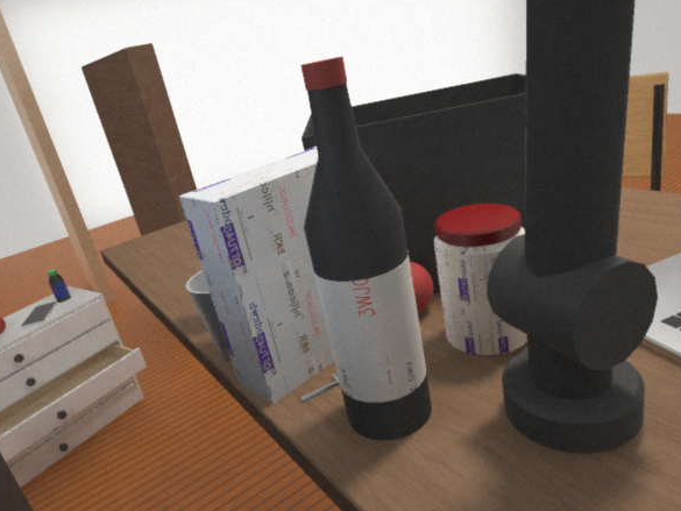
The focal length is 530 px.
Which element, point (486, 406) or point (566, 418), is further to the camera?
point (486, 406)

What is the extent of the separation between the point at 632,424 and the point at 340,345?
0.726 ft

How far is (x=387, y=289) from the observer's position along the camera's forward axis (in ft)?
1.284

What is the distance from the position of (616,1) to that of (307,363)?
39.6 centimetres

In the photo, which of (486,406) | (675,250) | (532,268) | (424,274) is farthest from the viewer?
(675,250)

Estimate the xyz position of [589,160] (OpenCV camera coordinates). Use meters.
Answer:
(0.155, -0.059, 0.328)

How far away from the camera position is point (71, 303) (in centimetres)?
183.5

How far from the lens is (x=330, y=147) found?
0.371 m

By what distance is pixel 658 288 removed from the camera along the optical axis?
554 mm

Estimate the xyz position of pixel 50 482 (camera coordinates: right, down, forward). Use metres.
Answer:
(-0.927, 0.726, 1.686)

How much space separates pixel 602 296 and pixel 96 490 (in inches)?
67.40

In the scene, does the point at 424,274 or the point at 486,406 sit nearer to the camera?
the point at 486,406

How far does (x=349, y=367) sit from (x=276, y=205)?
16.1 centimetres

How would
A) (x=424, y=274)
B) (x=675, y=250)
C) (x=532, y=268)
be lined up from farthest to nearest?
1. (x=675, y=250)
2. (x=424, y=274)
3. (x=532, y=268)

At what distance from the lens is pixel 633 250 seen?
66.5cm

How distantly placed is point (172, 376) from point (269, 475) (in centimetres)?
78.0

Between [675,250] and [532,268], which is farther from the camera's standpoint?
[675,250]

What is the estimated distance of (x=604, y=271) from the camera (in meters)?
0.339

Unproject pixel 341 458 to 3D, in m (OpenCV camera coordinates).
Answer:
(0.001, 0.166, 0.433)

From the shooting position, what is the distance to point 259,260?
477 millimetres

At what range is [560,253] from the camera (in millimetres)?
354

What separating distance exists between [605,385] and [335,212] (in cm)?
23.9

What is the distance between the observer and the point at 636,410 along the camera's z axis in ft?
1.252
